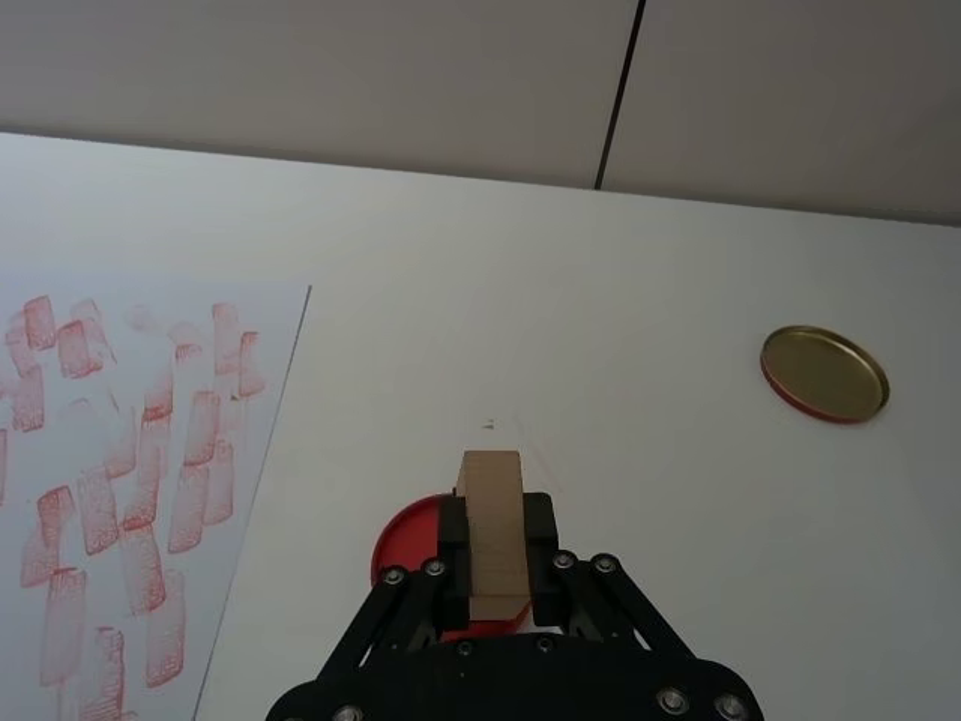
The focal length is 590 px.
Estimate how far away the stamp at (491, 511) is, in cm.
16.2
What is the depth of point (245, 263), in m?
0.344
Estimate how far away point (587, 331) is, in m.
0.332
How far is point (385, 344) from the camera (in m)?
0.315
